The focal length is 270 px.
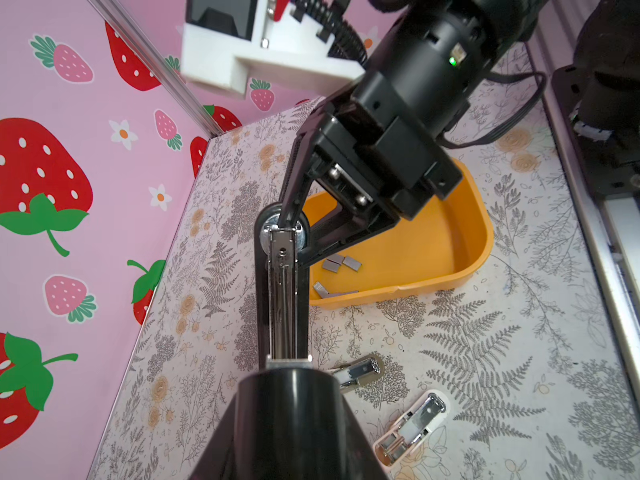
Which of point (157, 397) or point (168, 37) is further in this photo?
point (168, 37)

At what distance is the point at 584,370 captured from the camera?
275 millimetres

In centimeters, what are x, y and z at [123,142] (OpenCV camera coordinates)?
(-44.9, -20.8, 57.3)

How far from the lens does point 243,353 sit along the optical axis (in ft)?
1.37

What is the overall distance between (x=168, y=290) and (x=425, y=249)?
1.699 ft

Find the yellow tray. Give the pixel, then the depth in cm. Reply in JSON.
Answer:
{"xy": [479, 249], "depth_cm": 31.2}

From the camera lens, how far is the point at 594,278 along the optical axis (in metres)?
0.30

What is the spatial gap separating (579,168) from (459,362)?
0.839 ft

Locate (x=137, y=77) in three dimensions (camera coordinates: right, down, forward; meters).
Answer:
(-0.445, -0.368, 0.619)

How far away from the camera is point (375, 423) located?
312mm

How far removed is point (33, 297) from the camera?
1.330ft

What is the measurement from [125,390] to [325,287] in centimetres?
44.7

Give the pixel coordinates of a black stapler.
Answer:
[283,299]

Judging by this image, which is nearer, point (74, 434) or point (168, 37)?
point (74, 434)

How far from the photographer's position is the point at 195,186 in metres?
0.70

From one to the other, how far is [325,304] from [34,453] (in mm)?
548

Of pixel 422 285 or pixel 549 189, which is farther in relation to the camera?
pixel 549 189

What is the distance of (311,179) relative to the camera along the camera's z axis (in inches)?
5.52

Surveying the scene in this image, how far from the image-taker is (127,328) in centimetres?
53.9
